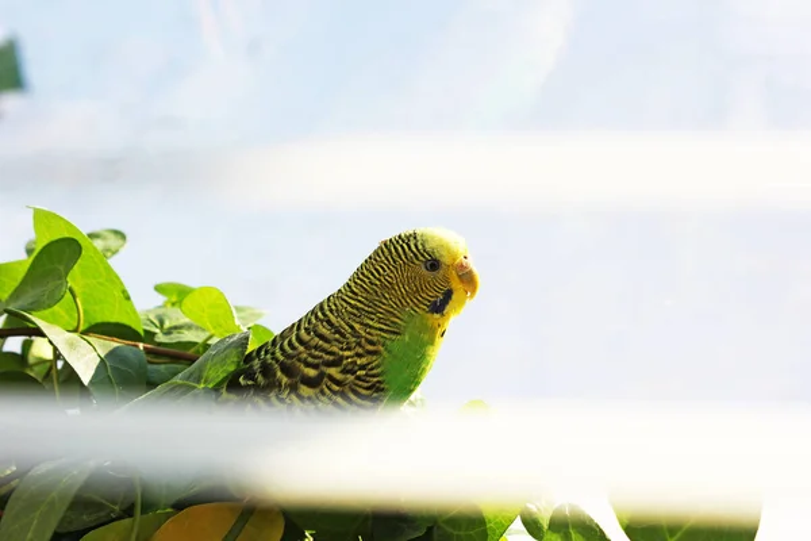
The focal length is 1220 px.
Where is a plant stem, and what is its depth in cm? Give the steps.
Location: (56, 373)
Opposite edges: (53, 346), (57, 402)
Size in pixels = √((57 - 53)² + (402 - 346)²) = 56 px
Actual size ≈ 1.5 cm
Depth = focal length × actual size / size in pixels = 1220 × 1.5 / 56 = 32.7 cm
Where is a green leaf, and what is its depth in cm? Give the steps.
Location: (88, 286)
Opposite edges: (39, 208), (127, 338)
Size in pixels = √((127 - 39)² + (338 - 208)²) = 157 px
Actual size ≈ 4.5 cm
Depth = focal length × actual size / size in pixels = 1220 × 4.5 / 157 = 35.0 cm
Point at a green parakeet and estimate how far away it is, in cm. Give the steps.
Location: (366, 329)
Opposite edges: (264, 402), (469, 256)
Size in pixels = √((469 - 264)² + (402 - 256)²) = 252 px
Actual size ≈ 7.2 cm
Depth = focal length × actual size / size in pixels = 1220 × 7.2 / 252 = 34.9 cm
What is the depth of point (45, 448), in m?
0.315
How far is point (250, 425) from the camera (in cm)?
32.0
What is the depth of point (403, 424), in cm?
33.1
